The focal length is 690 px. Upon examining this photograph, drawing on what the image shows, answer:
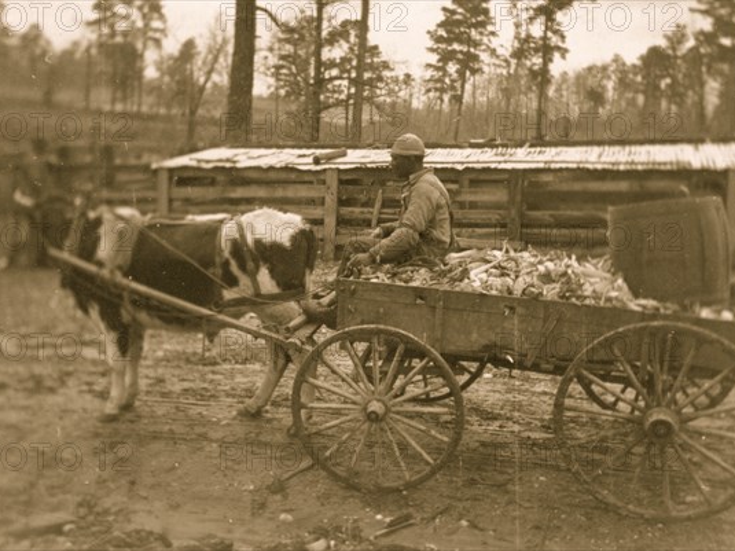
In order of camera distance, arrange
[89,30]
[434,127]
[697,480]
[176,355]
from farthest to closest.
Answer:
1. [434,127]
2. [176,355]
3. [89,30]
4. [697,480]

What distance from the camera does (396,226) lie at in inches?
213

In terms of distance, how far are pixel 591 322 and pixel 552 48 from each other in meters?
5.80

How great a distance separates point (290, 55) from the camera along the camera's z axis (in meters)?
9.07

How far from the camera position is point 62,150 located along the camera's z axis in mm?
4386

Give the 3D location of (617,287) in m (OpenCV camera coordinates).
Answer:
(1.51, 0.07, 4.22)

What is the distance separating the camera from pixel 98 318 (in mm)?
5813

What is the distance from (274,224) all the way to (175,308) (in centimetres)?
102

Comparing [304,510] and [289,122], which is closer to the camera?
[304,510]

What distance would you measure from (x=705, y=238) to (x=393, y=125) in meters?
4.81

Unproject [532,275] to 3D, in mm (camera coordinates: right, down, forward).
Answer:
(1056, 0, 4462)

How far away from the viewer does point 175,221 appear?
567 centimetres

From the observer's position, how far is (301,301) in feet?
17.6

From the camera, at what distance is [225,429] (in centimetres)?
555

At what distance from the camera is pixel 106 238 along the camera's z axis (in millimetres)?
5555

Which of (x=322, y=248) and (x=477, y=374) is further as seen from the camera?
(x=322, y=248)

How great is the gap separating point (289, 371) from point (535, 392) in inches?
96.9

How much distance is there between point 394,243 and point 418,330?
754mm

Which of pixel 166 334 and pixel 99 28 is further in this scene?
pixel 166 334

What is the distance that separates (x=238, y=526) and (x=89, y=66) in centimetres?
305

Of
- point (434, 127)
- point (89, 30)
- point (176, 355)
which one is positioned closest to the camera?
point (89, 30)

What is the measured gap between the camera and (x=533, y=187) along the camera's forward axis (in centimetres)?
1104

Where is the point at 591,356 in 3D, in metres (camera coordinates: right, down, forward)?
(1.31, 0.47, 4.08)
